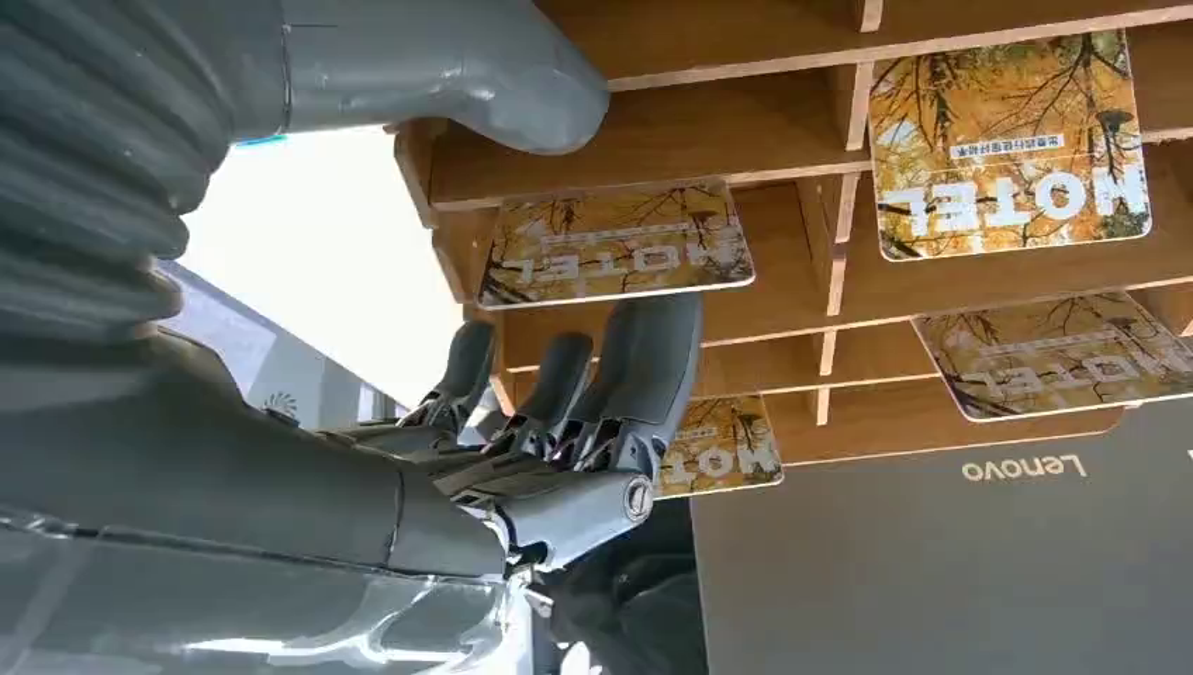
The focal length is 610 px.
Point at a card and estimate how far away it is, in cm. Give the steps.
Pixel: (1005, 120)
Opposite edges: (873, 164), (1140, 132)
Size in the image = √((1140 - 873)² + (164 - 132)²) = 269 px
Actual size ≈ 5.8 cm
Depth = focal length · actual size / size in the image = 610 · 5.8 / 269 = 13.2 cm
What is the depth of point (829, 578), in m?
0.310
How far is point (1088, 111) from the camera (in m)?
0.130
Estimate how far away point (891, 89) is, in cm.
12.9
